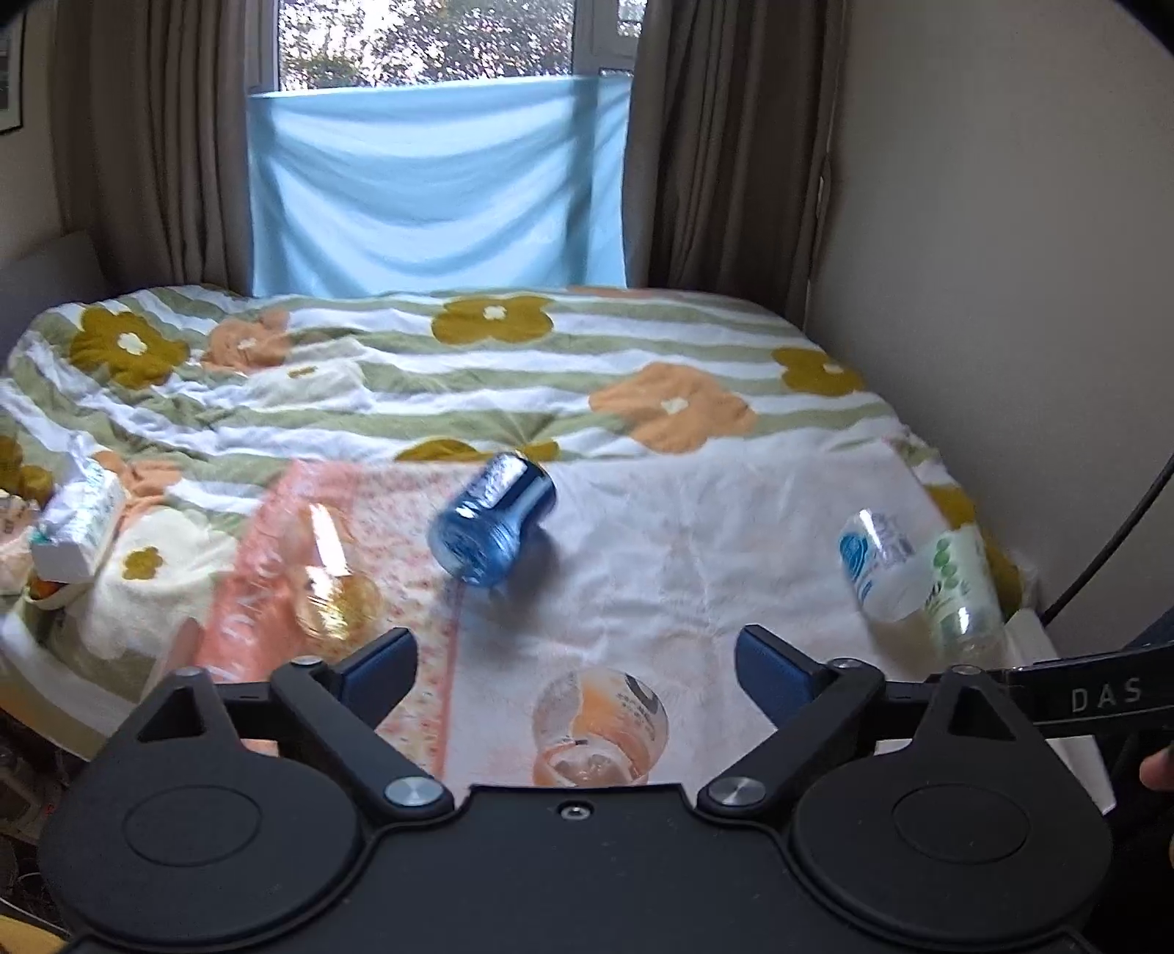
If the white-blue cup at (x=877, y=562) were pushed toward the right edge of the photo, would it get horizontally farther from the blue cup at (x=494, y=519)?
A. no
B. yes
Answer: B
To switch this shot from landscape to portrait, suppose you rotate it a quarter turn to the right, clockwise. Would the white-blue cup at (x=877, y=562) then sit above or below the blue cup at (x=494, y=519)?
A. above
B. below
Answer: B
